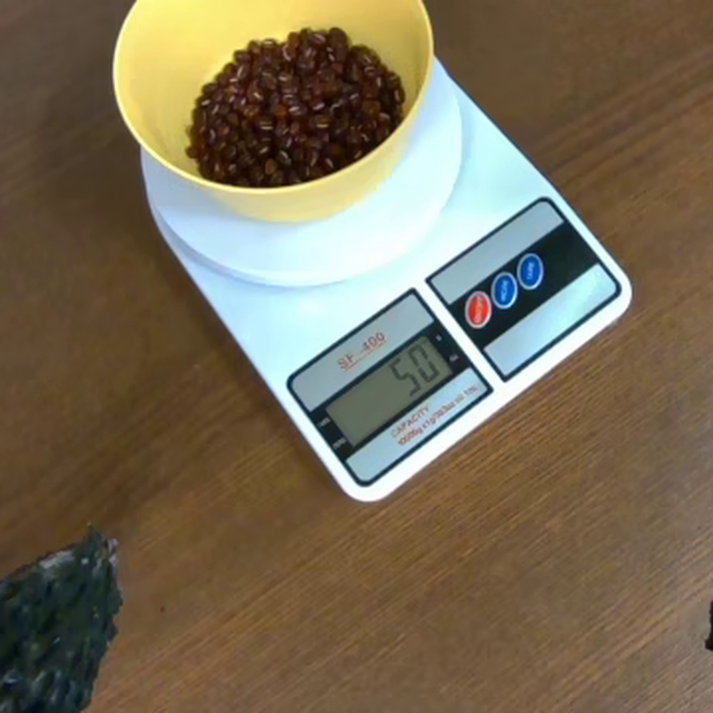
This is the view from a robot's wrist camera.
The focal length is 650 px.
the bowl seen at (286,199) left or right of hand:
Left
wrist cam up-down from the gripper's centerline to the bowl:
Up: 23 millimetres
claw tip to the scale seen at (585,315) distance:
203 millimetres
finger-to-grey display gap:
176 millimetres
